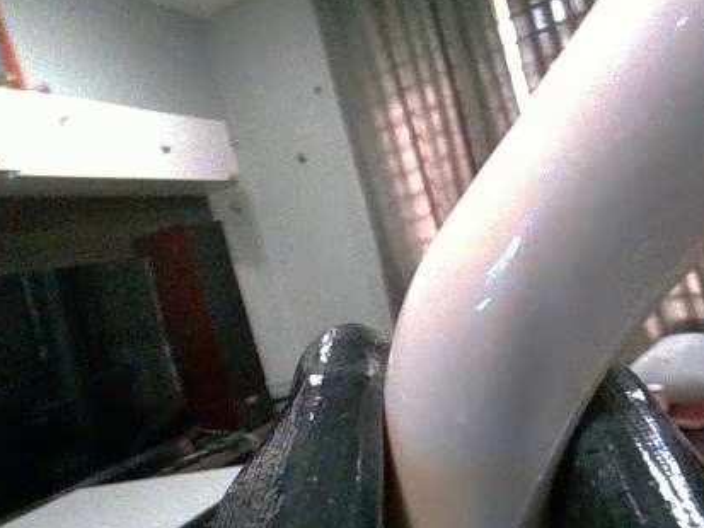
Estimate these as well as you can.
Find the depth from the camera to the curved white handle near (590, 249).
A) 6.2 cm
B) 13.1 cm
A
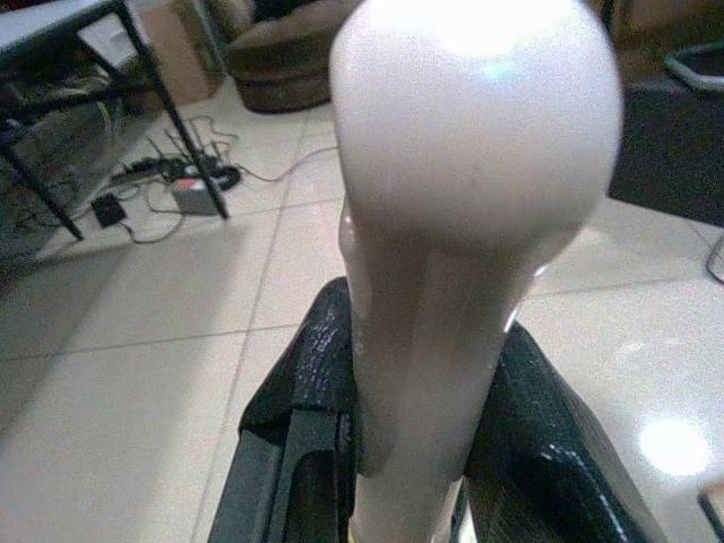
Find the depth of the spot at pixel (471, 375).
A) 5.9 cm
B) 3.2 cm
A
